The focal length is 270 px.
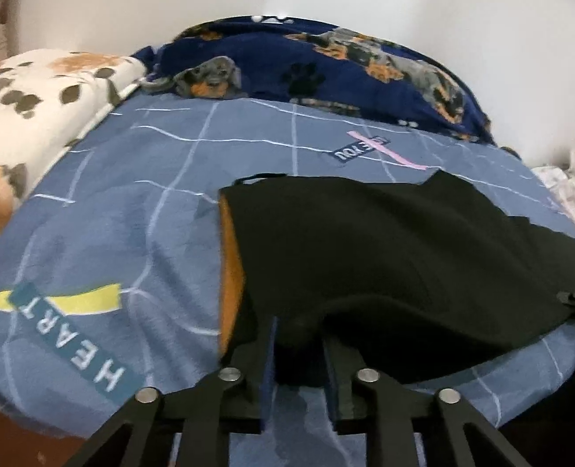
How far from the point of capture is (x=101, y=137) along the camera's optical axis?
0.314m

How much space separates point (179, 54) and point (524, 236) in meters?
0.692

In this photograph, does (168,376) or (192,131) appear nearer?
(168,376)

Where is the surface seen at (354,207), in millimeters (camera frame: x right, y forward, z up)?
(54, 215, 21)

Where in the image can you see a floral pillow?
[7, 130]

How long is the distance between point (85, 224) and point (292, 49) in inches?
17.06

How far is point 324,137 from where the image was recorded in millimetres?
377

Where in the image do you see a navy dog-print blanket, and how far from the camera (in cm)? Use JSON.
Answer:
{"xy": [337, 73], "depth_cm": 42.6}

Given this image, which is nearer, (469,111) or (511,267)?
(511,267)

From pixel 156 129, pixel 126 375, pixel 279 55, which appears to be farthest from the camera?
pixel 279 55

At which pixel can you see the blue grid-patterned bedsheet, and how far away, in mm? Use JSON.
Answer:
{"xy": [126, 236], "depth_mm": 194}

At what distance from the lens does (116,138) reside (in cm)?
29.2

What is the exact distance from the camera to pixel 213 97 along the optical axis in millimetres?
431

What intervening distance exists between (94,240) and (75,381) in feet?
0.383

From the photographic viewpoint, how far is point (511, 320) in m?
0.167

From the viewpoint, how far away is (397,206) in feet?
0.738

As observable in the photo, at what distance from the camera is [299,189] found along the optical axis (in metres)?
0.219

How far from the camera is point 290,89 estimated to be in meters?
0.435

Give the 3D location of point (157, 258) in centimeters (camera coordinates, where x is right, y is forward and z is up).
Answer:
(-9.7, 18.5, -1.8)

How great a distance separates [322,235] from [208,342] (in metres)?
0.102
